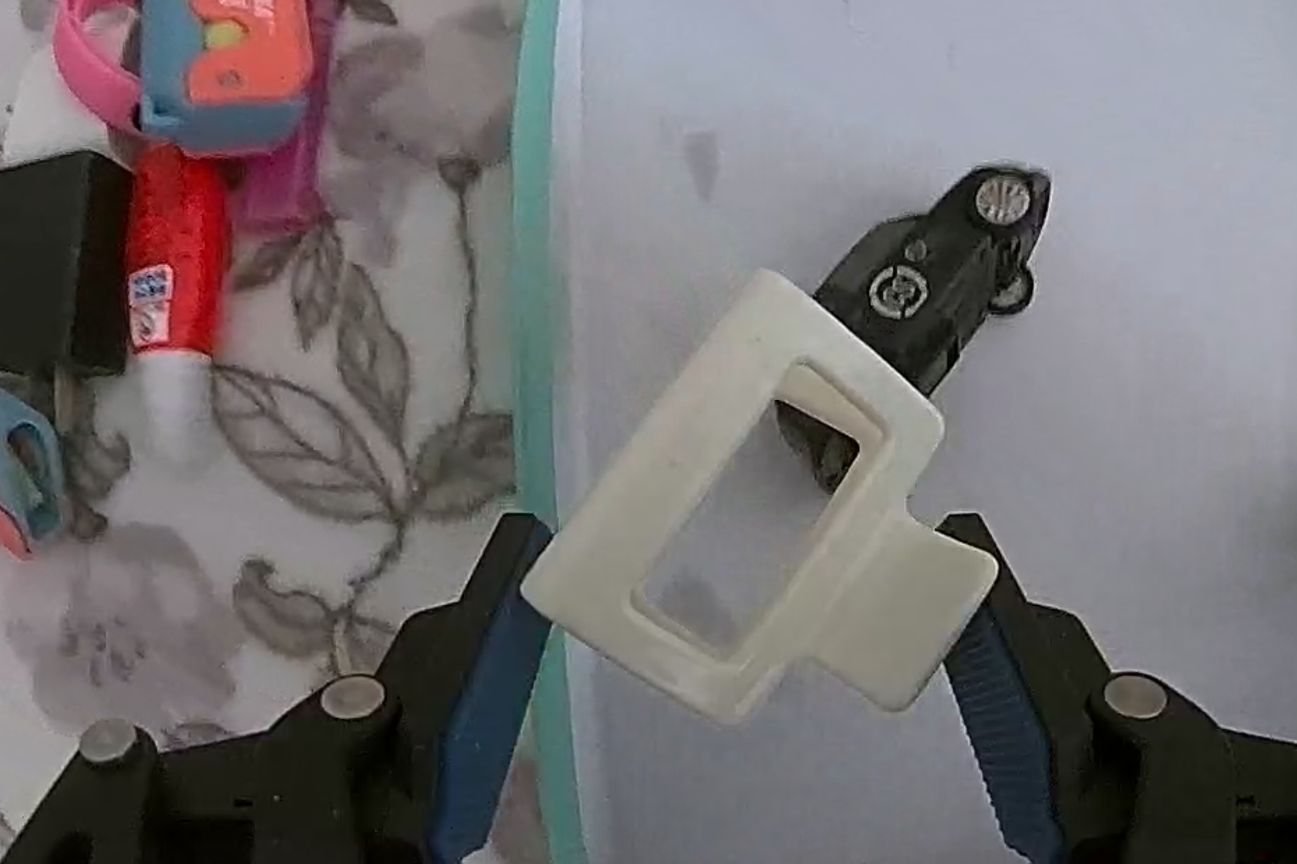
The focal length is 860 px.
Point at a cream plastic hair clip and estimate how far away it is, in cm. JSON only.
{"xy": [879, 592], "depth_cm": 10.1}
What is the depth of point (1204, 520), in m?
0.169
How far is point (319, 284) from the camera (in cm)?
18.3
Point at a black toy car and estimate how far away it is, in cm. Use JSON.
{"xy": [918, 284], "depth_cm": 15.0}
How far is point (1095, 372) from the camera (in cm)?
17.8
